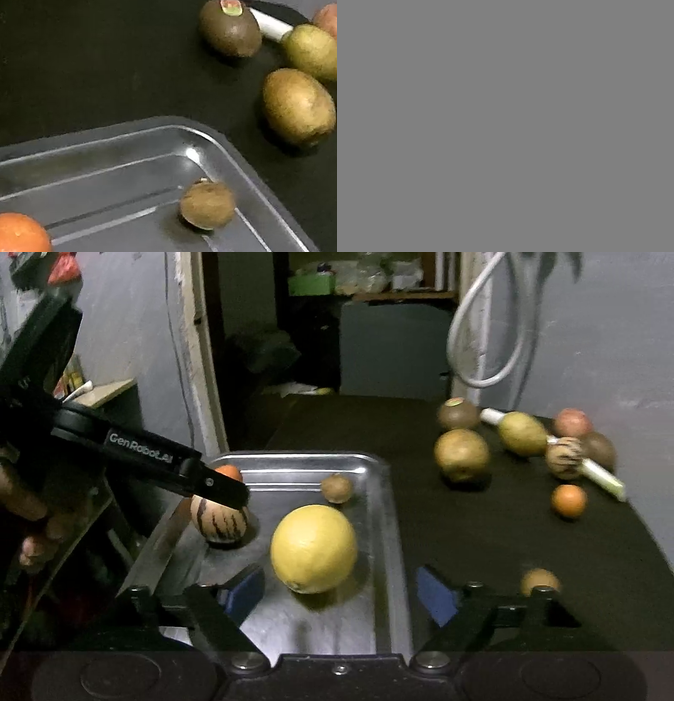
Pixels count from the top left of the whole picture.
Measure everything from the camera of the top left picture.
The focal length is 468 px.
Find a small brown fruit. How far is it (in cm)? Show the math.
Location: (207, 203)
Edges: (179, 200), (235, 212)
Apparent size = sqrt((235 - 179)^2 + (212 - 200)^2) = 57 px
Real size ≈ 3.1 cm
Depth = focal length * real size / apparent size = 468 * 3.1 / 57 = 25.5 cm
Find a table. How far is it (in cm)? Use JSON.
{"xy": [86, 48], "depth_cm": 34.1}
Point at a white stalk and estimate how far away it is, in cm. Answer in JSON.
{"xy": [272, 26], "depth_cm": 44.8}
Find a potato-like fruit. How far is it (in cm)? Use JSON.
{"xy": [297, 106], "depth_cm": 30.2}
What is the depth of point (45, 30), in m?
0.343
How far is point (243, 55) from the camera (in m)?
0.379
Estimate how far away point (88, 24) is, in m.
0.365
